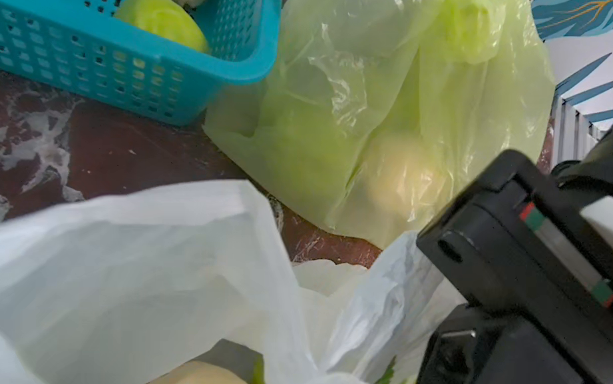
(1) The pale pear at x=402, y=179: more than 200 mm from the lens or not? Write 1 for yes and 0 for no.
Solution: 1
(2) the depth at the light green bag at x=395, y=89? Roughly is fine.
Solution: Roughly 324 mm.
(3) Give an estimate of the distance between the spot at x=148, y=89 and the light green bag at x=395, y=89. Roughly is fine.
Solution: Roughly 167 mm.
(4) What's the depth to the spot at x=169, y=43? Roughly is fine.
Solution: Roughly 278 mm.
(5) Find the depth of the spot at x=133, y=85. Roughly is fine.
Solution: Roughly 329 mm.
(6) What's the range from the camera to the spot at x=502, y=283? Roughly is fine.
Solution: Roughly 97 mm.
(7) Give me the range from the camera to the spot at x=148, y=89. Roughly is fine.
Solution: Roughly 330 mm.
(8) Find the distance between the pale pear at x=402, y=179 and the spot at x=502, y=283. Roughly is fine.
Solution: Roughly 264 mm.
